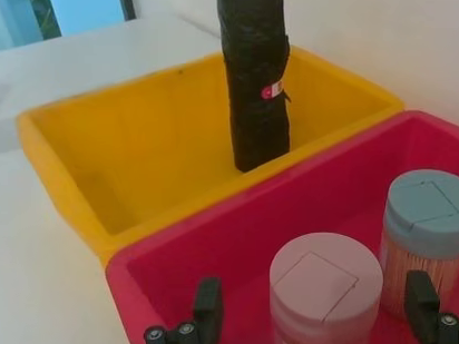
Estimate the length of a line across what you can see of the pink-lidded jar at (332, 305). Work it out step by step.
Real size ≈ 4.7 cm
Opposite edges: (270, 305), (379, 305)
Size in the image = 379 - 270 = 109 px
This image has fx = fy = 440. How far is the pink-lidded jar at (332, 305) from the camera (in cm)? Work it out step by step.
Depth = focal length · real size / size in the image = 440 · 4.7 / 109 = 19.0 cm
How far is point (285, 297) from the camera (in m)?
0.184
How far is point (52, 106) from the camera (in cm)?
33.7
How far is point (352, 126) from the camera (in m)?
0.313
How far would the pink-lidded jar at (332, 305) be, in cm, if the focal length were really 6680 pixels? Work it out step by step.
Depth = focal length · real size / size in the image = 6680 · 4.7 / 109 = 288.0 cm
